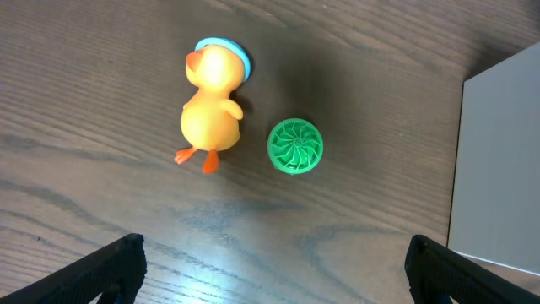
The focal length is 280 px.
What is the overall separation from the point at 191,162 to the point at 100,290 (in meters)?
0.20

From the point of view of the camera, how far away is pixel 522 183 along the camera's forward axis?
21.1 cm

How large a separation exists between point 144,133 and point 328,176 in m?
0.19

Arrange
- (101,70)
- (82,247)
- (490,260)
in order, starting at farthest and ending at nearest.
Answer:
(101,70)
(82,247)
(490,260)

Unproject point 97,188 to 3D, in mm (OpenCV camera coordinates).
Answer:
(-164, 34, 255)

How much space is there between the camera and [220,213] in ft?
0.86

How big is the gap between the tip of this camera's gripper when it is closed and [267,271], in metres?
0.18

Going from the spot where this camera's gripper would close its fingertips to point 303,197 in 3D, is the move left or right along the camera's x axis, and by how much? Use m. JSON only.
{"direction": "right", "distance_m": 0.032}

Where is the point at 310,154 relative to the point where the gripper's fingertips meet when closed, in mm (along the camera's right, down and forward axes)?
(35, -33, 154)

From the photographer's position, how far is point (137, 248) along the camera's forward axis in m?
0.09

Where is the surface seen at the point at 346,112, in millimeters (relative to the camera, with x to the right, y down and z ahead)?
(78, -42, 289)

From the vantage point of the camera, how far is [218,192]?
0.26m

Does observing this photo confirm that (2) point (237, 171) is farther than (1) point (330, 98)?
No

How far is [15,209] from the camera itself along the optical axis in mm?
246

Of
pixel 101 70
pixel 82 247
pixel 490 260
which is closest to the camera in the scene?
pixel 490 260

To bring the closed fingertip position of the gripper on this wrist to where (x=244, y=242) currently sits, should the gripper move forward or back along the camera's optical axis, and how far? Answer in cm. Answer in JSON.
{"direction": "forward", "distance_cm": 16.4}

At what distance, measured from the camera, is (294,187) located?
271 mm

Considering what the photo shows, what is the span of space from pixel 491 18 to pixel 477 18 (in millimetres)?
18

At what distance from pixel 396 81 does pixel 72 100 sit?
337 millimetres

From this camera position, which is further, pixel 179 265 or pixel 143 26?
pixel 143 26

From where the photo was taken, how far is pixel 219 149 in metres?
0.24

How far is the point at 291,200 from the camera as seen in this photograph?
0.27 meters

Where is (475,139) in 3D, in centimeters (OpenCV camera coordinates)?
(20.1, -1.3, 26.8)

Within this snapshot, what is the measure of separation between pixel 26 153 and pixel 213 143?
18.2 centimetres

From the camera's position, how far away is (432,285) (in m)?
0.08

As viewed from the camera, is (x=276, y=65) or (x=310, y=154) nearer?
(x=310, y=154)

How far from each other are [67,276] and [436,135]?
326mm
